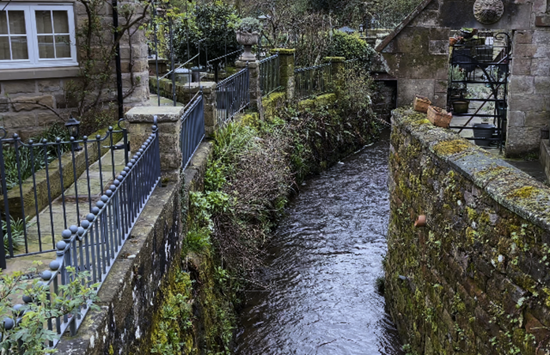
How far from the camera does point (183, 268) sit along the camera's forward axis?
269 inches

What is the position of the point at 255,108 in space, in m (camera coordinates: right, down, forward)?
(-0.44, -1.53, 13.34)

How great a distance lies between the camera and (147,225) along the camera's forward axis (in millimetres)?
5543

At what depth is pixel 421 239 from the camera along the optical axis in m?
7.00

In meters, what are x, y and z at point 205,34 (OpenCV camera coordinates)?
(-1.86, -3.84, 16.16)

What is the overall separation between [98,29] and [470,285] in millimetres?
7011

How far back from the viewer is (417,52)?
8594 mm

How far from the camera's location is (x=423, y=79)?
872 centimetres

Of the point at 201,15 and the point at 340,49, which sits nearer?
the point at 201,15

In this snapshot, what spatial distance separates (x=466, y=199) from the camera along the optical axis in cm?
545

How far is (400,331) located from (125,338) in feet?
14.8

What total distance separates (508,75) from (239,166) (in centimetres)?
490

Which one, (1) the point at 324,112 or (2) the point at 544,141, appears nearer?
(2) the point at 544,141

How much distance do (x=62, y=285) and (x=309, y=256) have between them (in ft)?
24.0

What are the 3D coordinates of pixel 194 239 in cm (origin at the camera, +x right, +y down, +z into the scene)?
(-99, 76, 738)

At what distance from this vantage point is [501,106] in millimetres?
11094

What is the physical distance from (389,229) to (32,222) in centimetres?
497

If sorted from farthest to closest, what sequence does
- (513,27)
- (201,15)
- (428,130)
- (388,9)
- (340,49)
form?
(388,9)
(340,49)
(201,15)
(513,27)
(428,130)

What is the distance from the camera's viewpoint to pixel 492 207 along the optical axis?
16.0ft

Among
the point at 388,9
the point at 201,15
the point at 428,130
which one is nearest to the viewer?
the point at 428,130

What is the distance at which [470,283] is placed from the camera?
537 cm

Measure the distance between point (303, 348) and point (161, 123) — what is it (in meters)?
3.44
